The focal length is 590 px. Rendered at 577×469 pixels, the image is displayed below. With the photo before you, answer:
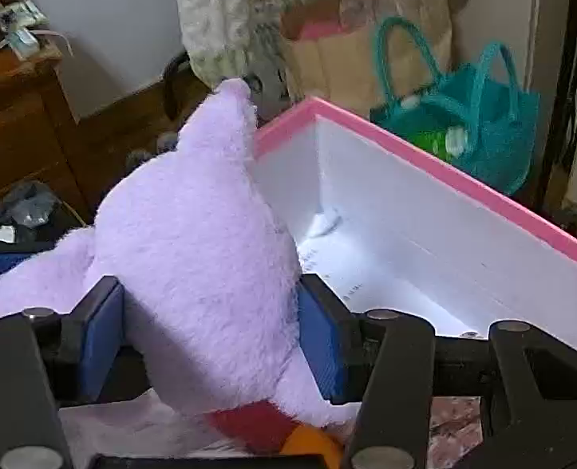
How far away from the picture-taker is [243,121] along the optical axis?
0.552 feet

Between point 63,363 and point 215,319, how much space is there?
0.048 m

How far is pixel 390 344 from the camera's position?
95mm

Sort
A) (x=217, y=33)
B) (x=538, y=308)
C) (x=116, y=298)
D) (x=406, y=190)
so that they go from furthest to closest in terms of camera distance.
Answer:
(x=217, y=33) → (x=406, y=190) → (x=538, y=308) → (x=116, y=298)

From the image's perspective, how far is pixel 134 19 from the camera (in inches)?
54.47

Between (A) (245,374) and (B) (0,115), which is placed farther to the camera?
(B) (0,115)

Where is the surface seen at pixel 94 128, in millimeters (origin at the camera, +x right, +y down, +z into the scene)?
(-502, -271, 1475)

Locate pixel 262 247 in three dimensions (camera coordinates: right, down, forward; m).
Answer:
(-0.006, 0.003, 0.145)

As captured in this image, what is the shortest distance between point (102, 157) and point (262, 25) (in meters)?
0.613

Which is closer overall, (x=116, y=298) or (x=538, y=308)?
(x=116, y=298)

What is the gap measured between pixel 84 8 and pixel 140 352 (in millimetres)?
1349

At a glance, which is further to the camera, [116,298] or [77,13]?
[77,13]

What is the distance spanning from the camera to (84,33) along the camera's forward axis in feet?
4.346

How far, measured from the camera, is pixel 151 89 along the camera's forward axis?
1539 millimetres

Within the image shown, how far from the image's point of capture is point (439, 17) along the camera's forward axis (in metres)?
1.011

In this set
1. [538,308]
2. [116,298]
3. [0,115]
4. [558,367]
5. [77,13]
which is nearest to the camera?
[558,367]

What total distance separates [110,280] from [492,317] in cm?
24.3

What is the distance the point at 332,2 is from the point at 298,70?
192 mm

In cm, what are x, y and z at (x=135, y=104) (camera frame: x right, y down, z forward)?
(-40.6, -34.3, 152.3)

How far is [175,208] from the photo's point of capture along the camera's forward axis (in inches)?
5.78

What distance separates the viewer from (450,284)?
0.337 m

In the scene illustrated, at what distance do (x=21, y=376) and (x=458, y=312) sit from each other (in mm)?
303

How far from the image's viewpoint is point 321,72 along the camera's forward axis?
39.34 inches
